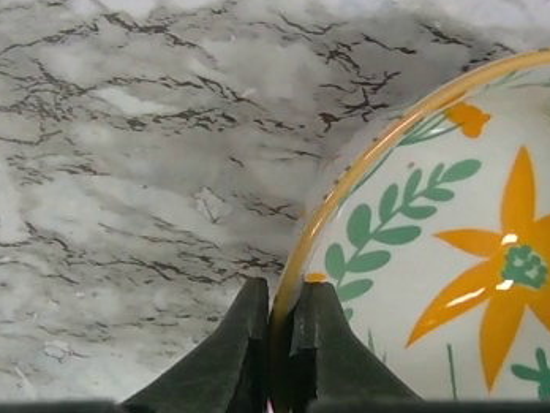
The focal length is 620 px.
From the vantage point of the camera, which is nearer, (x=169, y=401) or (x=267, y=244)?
(x=169, y=401)

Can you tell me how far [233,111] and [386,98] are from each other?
0.045 metres

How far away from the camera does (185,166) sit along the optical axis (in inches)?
7.18

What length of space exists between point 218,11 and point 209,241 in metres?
0.067

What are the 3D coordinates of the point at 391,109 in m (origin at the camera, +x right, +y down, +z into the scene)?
(0.034, -0.028, 0.182)

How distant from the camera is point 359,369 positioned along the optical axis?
8.9cm

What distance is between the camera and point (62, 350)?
200 mm

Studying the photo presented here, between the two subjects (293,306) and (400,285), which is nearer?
(293,306)

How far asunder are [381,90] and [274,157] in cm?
3.7

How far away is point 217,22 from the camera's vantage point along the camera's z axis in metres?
0.169

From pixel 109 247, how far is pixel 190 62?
2.37 inches

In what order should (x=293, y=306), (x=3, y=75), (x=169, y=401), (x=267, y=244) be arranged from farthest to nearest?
(x=267, y=244) > (x=3, y=75) > (x=293, y=306) > (x=169, y=401)

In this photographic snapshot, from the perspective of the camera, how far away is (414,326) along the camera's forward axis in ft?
0.611

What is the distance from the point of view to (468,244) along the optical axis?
0.614ft

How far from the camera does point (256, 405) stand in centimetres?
7.6

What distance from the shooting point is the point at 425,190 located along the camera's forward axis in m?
0.178

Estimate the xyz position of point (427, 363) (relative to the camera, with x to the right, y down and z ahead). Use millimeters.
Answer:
(46, 47, 185)

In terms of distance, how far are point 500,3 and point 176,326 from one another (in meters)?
0.138

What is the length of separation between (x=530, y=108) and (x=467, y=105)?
18 millimetres

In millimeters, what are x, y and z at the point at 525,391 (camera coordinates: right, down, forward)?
(75, 56, 181)

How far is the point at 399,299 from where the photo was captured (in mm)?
185

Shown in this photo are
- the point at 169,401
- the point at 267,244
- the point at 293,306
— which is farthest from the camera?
the point at 267,244

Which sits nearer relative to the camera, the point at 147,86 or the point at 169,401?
the point at 169,401
